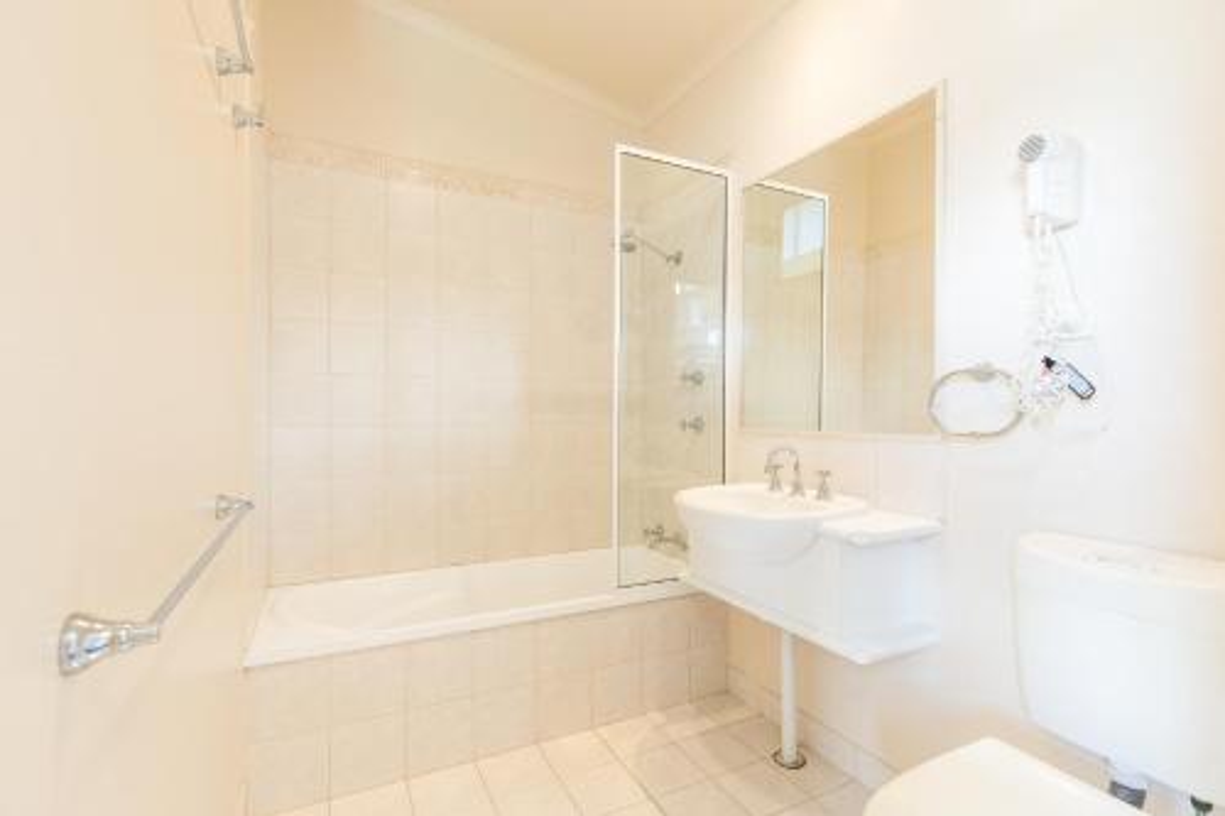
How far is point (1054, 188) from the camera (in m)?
1.239
